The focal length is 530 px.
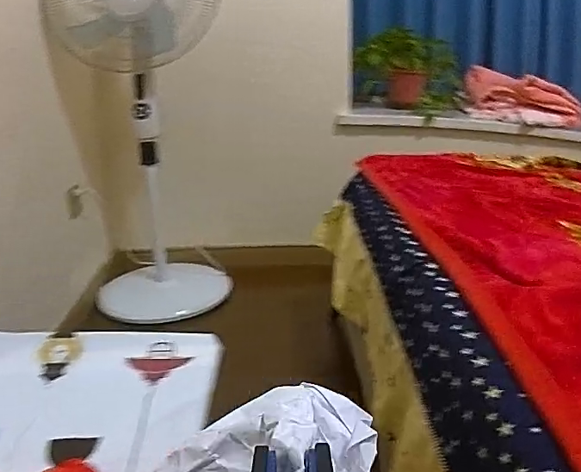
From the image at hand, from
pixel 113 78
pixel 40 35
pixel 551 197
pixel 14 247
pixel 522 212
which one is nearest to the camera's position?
pixel 522 212

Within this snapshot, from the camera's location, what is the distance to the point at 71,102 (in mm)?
1348

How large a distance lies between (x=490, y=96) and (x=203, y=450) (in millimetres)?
1802

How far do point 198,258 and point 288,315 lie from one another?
40.3cm

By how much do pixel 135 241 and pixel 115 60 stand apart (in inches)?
24.83

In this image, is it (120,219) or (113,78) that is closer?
(113,78)

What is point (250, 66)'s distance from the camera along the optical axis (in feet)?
5.037

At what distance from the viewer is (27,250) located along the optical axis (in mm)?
1095

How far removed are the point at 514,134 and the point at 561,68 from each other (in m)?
0.838

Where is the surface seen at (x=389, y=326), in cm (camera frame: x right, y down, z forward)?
(12.4, 11.2, 64.9)

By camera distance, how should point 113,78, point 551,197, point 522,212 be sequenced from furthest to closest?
point 113,78
point 551,197
point 522,212

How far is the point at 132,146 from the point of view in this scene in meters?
1.596

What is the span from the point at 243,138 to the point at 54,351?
110.4 centimetres

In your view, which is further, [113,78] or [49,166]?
[113,78]

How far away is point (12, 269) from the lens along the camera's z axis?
3.320 ft

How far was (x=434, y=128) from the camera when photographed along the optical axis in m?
1.625

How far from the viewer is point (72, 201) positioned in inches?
53.76

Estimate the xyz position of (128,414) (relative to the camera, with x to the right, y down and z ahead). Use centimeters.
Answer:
(-16.6, 17.7, 49.7)

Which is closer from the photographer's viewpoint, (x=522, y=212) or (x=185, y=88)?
(x=522, y=212)

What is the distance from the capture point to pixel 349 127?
162.1 cm

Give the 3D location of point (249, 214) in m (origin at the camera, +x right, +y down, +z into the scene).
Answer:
(-0.130, -0.071, 1.683)

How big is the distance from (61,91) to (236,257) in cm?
76.5

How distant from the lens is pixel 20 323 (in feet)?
3.364
